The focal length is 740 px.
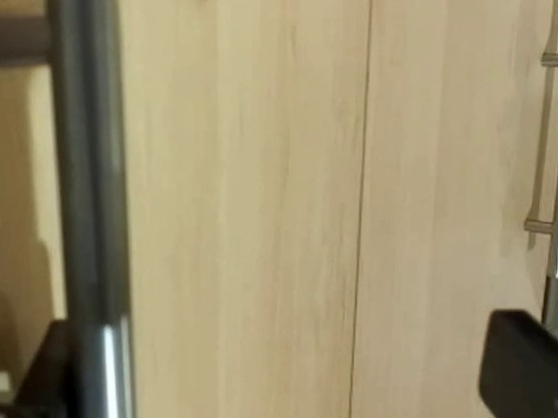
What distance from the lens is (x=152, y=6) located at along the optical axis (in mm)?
347

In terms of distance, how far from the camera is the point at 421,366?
551 mm

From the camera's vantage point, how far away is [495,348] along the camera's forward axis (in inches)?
6.50

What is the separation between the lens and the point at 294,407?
457 mm

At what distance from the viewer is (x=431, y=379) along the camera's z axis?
0.562m

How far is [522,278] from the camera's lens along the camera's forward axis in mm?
636

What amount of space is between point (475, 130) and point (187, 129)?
0.841ft

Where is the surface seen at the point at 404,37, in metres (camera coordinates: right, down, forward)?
(0.074, -0.105, 0.483)

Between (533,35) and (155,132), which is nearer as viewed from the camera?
(155,132)

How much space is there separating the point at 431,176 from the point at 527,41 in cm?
13.8

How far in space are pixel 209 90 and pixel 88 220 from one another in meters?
0.260

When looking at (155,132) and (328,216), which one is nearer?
(155,132)

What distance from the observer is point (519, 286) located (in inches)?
24.91

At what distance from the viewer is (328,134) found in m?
0.447

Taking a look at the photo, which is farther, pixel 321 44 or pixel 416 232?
pixel 416 232

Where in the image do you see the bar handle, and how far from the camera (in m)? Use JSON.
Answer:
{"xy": [88, 186], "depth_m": 0.126}

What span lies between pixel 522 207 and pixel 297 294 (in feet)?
0.822

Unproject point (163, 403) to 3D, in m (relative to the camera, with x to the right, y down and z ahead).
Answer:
(-0.061, 0.104, 0.381)
